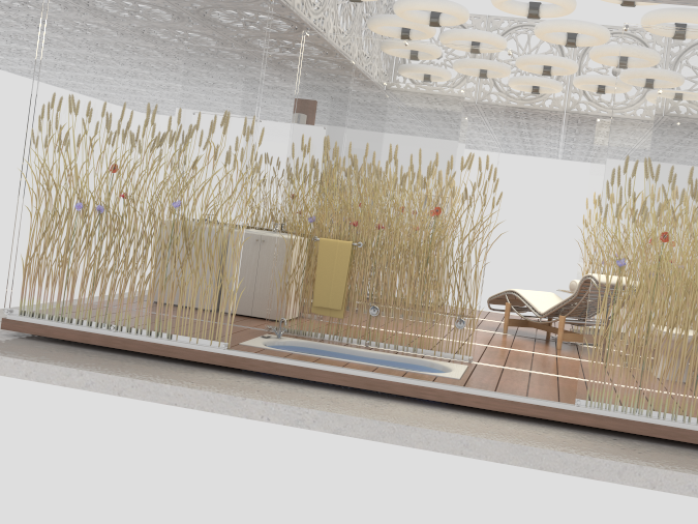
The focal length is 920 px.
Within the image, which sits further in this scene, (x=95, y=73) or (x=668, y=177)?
(x=95, y=73)

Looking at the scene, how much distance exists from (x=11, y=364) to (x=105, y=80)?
2.17 m

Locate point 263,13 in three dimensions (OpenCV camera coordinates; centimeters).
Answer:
(-62, -180, 661)

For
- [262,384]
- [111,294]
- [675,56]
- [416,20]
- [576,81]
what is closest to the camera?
[675,56]

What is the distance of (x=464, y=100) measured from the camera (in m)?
7.55

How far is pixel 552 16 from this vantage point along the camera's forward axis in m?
7.76

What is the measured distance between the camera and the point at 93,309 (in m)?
6.95

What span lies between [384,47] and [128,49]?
2132 millimetres

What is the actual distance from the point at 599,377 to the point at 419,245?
2.07 metres

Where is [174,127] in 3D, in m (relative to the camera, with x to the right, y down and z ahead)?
(-1.29, -0.99, 6.78)

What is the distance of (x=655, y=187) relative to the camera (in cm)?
605

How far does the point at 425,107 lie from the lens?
762 cm

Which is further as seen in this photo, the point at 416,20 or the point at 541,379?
the point at 416,20

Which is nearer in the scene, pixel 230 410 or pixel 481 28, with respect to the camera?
pixel 230 410

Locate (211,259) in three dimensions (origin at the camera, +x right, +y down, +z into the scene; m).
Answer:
(-1.00, -0.02, 6.74)

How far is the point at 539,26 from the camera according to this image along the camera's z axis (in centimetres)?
844

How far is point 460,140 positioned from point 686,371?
2.65 meters

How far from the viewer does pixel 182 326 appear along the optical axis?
6.80 m

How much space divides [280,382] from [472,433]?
60.8 inches

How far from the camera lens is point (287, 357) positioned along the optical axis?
674cm

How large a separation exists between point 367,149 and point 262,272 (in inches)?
67.7

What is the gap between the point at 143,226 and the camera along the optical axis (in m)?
6.85

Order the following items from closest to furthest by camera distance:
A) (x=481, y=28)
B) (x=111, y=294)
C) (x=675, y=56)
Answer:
(x=675, y=56) < (x=111, y=294) < (x=481, y=28)
